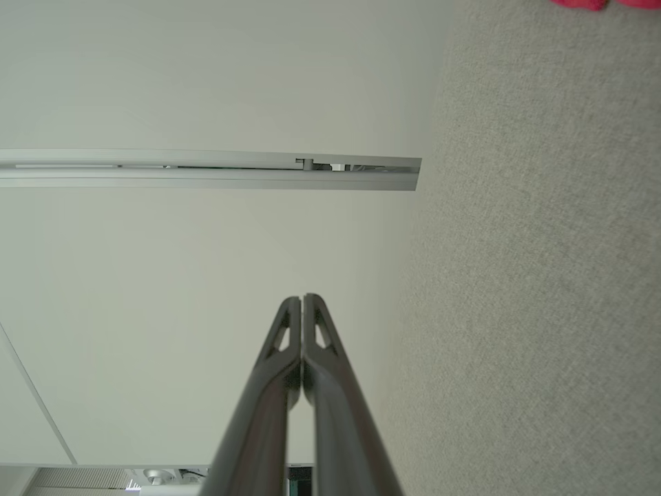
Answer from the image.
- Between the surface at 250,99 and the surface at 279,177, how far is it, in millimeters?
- Approximately 133 millimeters
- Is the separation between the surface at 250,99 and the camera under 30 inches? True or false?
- True
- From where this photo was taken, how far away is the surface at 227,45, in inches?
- Approximately 19.1 inches
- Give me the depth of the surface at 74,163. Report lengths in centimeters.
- Approximately 53.3 centimeters
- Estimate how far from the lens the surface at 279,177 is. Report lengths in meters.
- Approximately 0.584 meters
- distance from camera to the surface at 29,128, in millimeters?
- Approximately 495 millimeters
